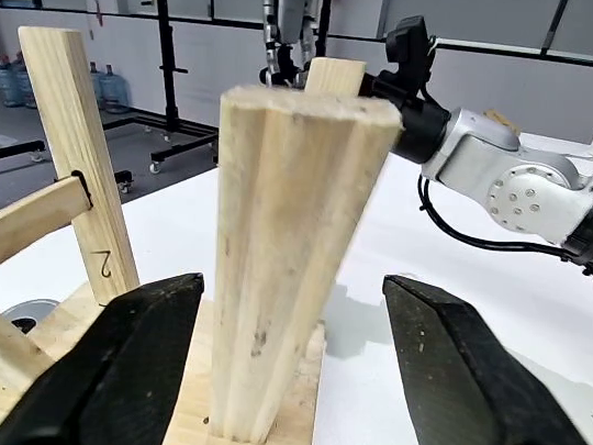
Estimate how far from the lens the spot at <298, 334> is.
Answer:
I'd estimate 5.5 inches.
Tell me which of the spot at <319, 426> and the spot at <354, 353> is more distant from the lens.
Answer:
I'd go with the spot at <354, 353>.
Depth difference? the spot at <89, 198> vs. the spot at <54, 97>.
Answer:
Something like 1.2 inches.
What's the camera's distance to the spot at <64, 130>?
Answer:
Approximately 7.6 inches.
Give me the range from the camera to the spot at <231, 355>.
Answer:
I'd say 5.9 inches.
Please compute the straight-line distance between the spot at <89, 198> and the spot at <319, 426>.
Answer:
Looks like 8.9 inches.
